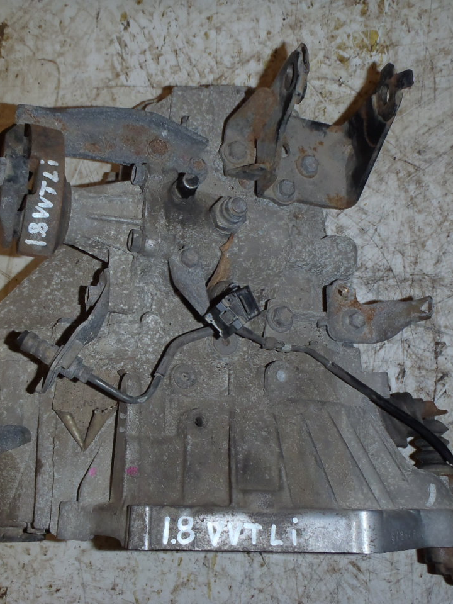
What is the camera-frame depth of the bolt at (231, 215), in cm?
51.0
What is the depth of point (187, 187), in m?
0.502
